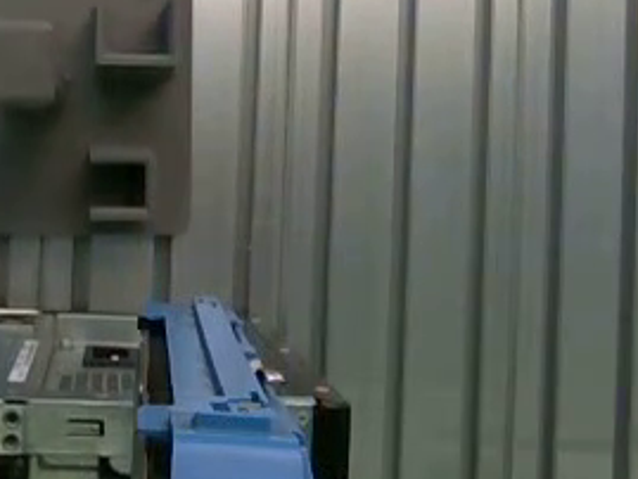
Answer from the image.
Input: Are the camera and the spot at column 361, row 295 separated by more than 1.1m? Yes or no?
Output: no
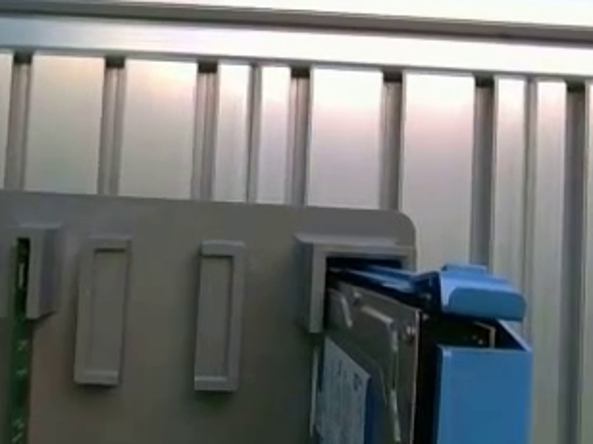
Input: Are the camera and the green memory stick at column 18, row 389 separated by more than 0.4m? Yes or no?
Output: no
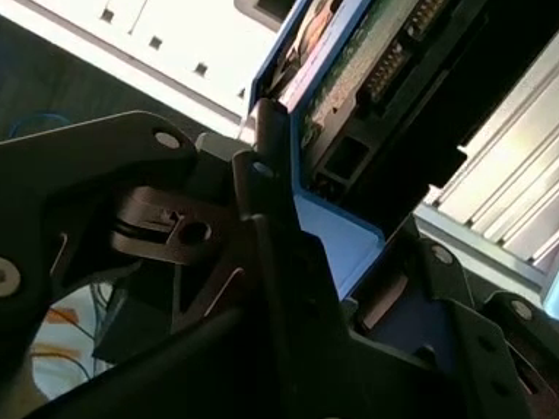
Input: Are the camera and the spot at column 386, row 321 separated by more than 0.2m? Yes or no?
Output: no
